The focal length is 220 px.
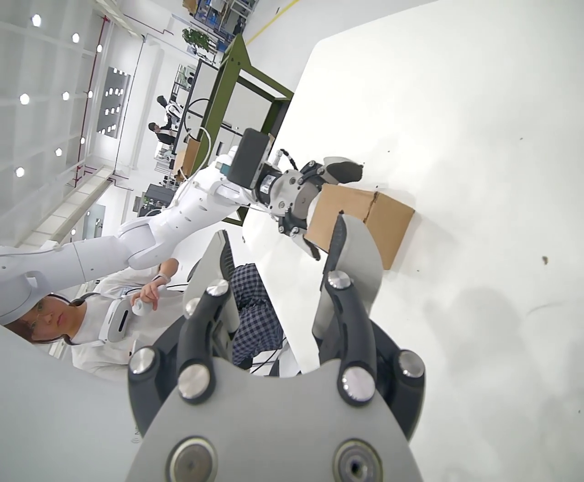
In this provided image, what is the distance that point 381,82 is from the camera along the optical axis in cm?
33.8

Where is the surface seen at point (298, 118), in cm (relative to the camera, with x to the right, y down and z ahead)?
(4.3, -28.6, 55.9)

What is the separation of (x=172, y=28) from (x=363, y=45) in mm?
6614

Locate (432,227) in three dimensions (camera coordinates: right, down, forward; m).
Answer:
(0.169, -0.001, 0.234)

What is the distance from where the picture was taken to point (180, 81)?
4.966m

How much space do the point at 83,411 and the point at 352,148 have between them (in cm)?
56.2

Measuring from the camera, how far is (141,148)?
5.441m

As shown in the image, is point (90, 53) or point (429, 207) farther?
point (90, 53)

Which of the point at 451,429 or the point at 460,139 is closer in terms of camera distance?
the point at 451,429

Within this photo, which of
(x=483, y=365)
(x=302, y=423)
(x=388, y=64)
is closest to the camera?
(x=302, y=423)

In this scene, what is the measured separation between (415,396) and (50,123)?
22.139 ft

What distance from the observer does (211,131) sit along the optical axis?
0.882 meters

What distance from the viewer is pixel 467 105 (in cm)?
22.1

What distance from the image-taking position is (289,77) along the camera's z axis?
2060mm

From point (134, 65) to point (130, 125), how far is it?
1.477 m

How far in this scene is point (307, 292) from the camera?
40.2 centimetres

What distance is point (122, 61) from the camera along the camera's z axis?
504.9 cm
